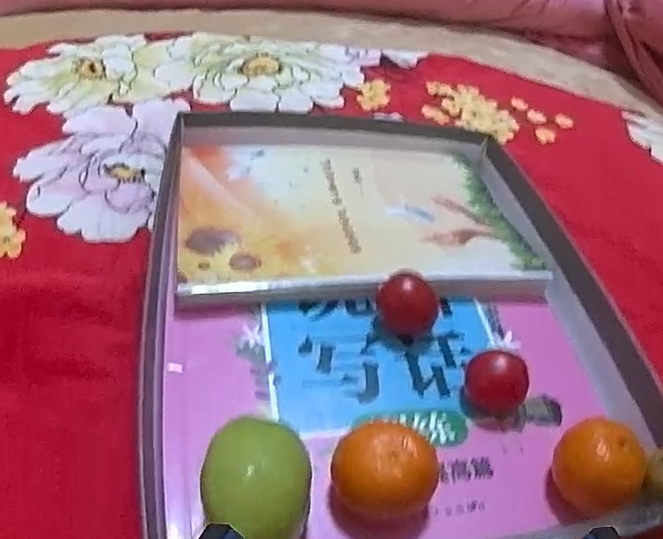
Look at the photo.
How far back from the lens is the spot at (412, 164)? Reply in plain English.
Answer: I'd estimate 15.1 inches.
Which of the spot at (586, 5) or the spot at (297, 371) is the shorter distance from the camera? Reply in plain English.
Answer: Going with the spot at (297, 371).
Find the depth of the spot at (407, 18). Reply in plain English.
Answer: I'd say 28.1 inches.
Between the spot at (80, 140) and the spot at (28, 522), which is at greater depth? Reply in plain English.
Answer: The spot at (80, 140) is more distant.
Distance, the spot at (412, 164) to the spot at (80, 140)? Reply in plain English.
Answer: Around 9.0 inches.
